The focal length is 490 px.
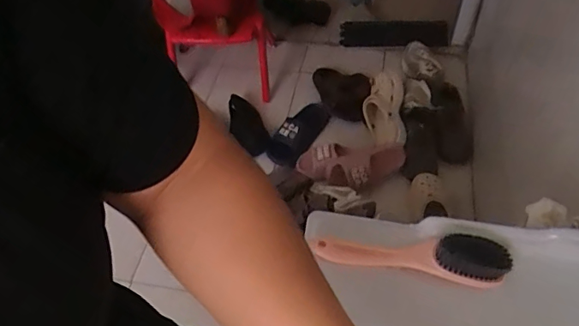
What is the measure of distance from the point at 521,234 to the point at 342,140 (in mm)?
1138

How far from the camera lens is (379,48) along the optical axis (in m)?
1.937

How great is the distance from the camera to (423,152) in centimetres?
159.2

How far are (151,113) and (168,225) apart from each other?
2.97 inches

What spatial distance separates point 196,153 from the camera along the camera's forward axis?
0.325 m

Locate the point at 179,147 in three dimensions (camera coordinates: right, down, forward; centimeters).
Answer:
(-7.3, -1.1, 32.9)

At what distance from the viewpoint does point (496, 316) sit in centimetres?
46.9

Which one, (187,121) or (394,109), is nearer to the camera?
(187,121)

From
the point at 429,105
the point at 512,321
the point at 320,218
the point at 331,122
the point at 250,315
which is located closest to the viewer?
the point at 250,315

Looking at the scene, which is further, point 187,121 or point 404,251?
point 404,251

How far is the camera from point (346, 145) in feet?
5.333

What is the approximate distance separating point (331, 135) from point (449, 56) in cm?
77.3

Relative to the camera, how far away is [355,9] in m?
2.457

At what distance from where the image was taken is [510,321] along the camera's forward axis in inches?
18.35

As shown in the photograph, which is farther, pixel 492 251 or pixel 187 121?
pixel 492 251

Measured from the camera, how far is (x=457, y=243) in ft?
1.594

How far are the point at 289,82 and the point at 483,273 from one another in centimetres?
153.5

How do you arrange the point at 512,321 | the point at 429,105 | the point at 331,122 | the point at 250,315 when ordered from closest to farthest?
the point at 250,315
the point at 512,321
the point at 429,105
the point at 331,122

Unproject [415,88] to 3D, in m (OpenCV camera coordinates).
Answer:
(0.398, -0.233, 1.558)

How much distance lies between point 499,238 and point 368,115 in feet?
3.831

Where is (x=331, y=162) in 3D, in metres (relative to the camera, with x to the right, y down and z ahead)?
(0.130, -0.001, 1.520)

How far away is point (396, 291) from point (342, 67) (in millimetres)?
1454

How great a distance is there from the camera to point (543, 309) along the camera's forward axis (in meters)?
0.475
